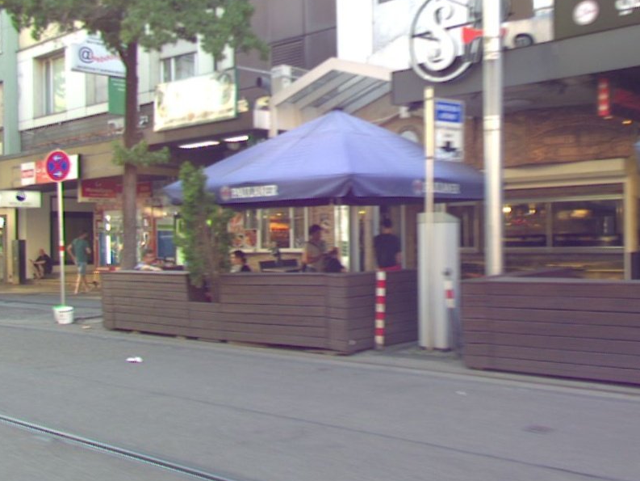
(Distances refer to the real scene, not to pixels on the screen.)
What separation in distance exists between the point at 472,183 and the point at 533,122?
1.77 metres

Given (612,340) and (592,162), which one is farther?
(592,162)

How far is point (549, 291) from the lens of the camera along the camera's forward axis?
319 inches

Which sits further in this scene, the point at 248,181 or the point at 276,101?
the point at 276,101

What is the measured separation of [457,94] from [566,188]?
8.98ft

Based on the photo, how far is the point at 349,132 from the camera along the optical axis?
39.6ft

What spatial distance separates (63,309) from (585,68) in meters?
13.2

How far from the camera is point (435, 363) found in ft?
30.2

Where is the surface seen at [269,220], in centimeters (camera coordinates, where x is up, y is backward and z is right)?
(49, -2002, -120)

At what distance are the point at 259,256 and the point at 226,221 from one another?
23.9 feet

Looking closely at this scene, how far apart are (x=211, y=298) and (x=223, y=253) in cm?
128

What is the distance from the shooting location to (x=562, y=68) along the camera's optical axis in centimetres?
1081

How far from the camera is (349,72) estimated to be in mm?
14906

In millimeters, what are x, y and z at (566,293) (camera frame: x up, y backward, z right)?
(-520, -7888, 2475)

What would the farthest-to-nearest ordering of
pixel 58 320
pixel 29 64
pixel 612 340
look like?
pixel 29 64
pixel 58 320
pixel 612 340

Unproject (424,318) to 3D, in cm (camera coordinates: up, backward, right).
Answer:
(-95, -1003, 132)

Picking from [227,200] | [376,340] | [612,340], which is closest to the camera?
[612,340]

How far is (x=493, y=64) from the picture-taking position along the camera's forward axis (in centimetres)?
1080

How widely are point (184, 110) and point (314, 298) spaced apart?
790 centimetres

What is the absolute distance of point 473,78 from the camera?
11871mm

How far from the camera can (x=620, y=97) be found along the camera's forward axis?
1082cm

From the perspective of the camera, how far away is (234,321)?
11618 millimetres

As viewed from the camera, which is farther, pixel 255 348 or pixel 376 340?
pixel 255 348
